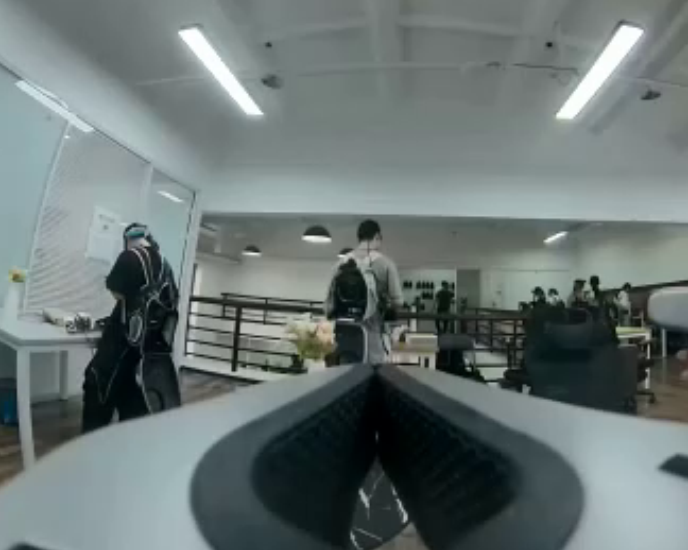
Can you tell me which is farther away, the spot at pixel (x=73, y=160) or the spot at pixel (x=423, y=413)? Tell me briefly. The spot at pixel (x=73, y=160) is further.
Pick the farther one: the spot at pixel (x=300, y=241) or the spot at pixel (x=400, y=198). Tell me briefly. The spot at pixel (x=300, y=241) is deeper.
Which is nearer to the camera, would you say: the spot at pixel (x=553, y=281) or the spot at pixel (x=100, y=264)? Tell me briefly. The spot at pixel (x=100, y=264) is closer to the camera.
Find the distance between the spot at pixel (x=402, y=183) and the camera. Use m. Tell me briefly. 3.76 m.
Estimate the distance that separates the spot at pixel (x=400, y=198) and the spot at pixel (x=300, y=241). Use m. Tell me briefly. roughly 1.86 m
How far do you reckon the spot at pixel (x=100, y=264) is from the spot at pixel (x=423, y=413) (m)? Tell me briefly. My estimate is 3.48 m.
